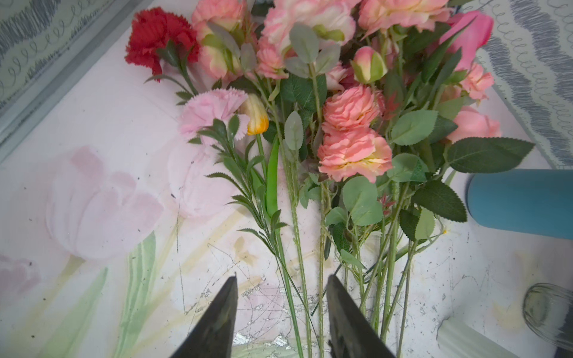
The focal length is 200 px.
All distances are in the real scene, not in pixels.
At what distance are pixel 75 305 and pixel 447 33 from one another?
42.9cm

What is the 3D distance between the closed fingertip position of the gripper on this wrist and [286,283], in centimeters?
18.7

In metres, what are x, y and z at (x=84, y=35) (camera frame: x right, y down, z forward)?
(-0.238, -0.156, 0.240)

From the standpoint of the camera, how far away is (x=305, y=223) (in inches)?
10.81

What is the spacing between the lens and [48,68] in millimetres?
231

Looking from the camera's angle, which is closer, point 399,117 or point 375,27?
point 375,27

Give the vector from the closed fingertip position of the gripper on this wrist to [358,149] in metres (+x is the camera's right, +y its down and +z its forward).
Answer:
(0.071, -0.072, 0.090)

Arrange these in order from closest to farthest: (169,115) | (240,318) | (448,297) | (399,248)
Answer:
(169,115) → (240,318) → (399,248) → (448,297)

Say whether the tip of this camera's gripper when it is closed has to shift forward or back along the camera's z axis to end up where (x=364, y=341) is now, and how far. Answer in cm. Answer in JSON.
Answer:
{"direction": "back", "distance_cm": 3.5}

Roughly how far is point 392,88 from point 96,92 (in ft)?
0.985

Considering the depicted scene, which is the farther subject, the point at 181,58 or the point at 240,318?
the point at 240,318

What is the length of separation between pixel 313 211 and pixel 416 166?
133mm

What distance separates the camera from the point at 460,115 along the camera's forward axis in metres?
0.218

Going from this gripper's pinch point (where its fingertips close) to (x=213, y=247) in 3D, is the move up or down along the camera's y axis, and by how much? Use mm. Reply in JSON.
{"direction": "down", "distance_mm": 31}

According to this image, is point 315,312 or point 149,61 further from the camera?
point 315,312

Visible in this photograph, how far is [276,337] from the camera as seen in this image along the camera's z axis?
0.262 m

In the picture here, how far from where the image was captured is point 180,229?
230 millimetres

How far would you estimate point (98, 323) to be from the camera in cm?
20.8

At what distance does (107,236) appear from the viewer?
210mm

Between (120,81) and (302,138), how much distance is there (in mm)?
202

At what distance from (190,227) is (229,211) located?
0.150 ft

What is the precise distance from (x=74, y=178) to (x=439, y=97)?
0.381m

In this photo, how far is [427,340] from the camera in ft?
1.103

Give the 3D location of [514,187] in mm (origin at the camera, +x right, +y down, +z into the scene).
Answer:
(350, 19, 302)

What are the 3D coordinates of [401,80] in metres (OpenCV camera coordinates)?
(0.115, -0.085, 0.193)

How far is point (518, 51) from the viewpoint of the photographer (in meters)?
0.354

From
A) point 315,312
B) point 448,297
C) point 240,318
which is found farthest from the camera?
point 448,297
